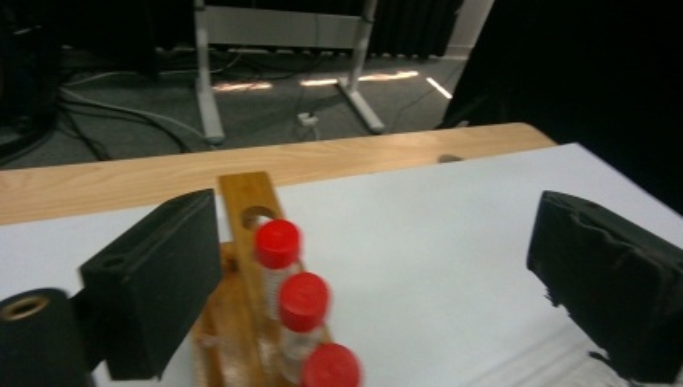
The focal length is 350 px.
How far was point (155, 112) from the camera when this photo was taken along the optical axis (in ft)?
4.813

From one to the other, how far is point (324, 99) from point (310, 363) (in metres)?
1.776

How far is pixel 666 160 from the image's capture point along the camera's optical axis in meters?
0.928

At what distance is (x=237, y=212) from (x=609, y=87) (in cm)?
126.3

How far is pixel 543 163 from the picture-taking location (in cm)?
51.2

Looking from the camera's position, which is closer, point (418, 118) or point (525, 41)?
point (525, 41)

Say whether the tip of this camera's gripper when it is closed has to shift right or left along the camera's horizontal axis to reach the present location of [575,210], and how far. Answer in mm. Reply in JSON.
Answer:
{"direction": "right", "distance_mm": 43}

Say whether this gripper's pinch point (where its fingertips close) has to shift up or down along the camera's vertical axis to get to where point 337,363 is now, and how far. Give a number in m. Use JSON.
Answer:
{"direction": "down", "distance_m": 0.050}

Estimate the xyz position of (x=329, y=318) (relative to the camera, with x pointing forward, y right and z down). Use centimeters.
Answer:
(27.0, -0.9, 9.6)

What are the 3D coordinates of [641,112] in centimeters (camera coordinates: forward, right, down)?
(97.7, 84.6, -23.1)

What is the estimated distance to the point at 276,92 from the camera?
69.08 inches

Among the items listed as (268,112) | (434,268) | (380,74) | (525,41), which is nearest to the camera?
(434,268)

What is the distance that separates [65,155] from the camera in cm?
119.8

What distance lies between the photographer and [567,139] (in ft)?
4.024

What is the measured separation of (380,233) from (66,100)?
1.610 meters

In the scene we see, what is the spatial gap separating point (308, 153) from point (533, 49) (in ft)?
4.155

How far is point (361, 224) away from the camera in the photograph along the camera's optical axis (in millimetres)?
351

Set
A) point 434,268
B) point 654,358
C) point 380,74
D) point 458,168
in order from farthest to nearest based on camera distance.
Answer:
point 380,74, point 458,168, point 434,268, point 654,358

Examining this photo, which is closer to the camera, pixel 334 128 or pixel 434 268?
pixel 434 268

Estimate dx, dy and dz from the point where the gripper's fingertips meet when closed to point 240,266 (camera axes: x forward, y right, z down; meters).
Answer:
(0.080, -0.065, 0.033)

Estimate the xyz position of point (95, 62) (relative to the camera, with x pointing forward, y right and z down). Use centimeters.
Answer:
(165.2, -117.1, -62.9)

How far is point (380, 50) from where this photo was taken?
2.324m

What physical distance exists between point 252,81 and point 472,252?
1685 mm

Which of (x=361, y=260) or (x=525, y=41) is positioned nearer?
(x=361, y=260)

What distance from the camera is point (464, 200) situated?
0.411m

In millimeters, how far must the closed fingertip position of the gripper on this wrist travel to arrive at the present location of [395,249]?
230

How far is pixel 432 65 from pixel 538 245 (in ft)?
8.567
